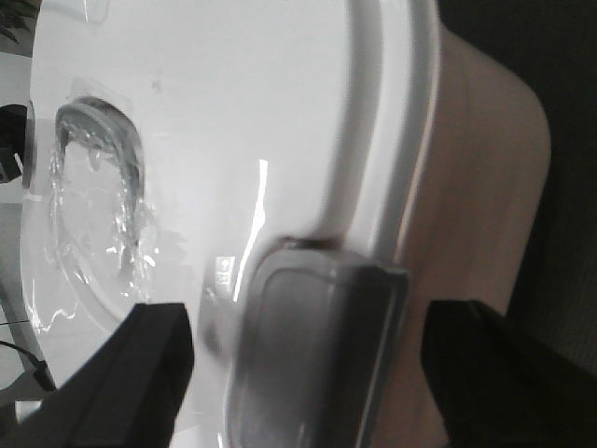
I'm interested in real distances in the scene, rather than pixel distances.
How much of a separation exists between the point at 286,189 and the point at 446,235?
0.052m

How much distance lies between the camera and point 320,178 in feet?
0.308

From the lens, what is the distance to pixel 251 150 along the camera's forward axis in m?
0.114

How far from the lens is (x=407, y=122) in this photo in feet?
0.284

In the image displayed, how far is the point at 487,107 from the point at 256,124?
0.072m

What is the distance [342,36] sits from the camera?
90 millimetres

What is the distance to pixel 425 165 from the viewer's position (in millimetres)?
93

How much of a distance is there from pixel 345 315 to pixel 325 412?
0.79 inches

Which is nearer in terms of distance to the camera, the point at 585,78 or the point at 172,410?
the point at 172,410

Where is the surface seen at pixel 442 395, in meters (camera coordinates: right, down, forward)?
(0.029, 0.037, 0.092)

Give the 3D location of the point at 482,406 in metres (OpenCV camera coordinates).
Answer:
(0.029, 0.031, 0.074)

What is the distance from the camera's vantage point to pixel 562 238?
0.622ft

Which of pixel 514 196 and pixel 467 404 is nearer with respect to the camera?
pixel 467 404

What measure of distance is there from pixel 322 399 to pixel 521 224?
10.9cm

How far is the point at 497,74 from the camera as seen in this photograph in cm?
14.9

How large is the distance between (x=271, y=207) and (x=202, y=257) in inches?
1.51

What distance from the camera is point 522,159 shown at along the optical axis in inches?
6.16

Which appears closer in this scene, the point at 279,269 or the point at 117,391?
the point at 117,391

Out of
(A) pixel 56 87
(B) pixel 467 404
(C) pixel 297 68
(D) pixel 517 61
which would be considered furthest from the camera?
(A) pixel 56 87

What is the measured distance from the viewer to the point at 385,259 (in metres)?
0.093

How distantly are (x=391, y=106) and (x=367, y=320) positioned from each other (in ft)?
0.135

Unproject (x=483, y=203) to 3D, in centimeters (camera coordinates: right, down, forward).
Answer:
(5.7, -0.1, 14.2)

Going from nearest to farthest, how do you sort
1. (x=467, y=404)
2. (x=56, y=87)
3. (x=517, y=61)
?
(x=467, y=404) < (x=517, y=61) < (x=56, y=87)
